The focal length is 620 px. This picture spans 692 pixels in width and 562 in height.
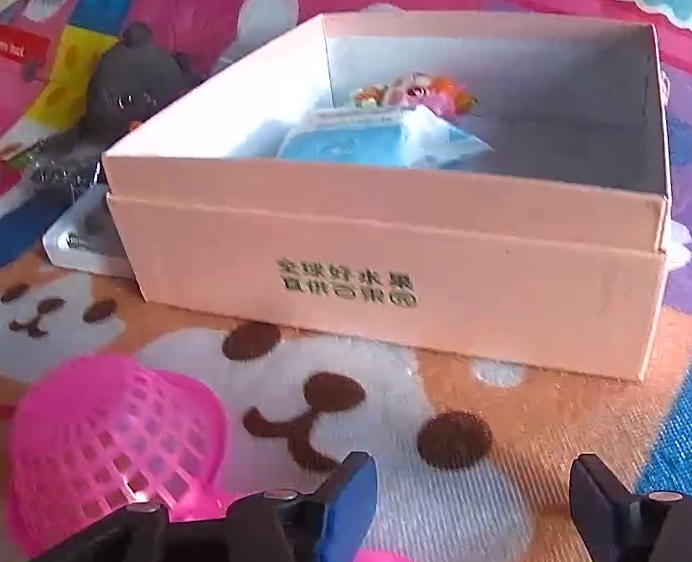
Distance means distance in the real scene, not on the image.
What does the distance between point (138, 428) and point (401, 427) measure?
0.254 feet

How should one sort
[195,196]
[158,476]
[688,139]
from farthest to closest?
[688,139] > [195,196] > [158,476]

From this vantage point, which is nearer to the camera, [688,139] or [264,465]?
[264,465]

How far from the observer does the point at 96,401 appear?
15.9cm

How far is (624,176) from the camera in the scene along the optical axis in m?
0.278

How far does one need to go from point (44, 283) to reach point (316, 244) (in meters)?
0.164

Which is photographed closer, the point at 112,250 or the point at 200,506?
the point at 200,506

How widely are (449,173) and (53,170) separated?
0.950 feet

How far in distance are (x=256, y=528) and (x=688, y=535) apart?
0.061 m

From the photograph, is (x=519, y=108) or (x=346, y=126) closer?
(x=346, y=126)

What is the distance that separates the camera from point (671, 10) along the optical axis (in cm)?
31.7

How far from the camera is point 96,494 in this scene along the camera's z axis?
0.484 ft

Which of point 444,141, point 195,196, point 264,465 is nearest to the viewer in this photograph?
point 264,465

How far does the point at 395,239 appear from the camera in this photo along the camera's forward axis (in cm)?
18.7

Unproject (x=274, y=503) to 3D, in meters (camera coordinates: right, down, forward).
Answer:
(-0.012, 0.035, 0.094)

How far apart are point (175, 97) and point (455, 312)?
0.278 meters

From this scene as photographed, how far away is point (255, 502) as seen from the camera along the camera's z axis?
9.2 centimetres

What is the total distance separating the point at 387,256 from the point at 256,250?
1.85 inches

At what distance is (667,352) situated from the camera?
190 mm

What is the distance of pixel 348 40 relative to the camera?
35.0 centimetres

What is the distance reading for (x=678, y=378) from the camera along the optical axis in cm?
17.9

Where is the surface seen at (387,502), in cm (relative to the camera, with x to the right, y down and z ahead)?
(1.0, 6.0, 16.2)

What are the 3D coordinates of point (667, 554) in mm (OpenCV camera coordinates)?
(41, 36, 68)
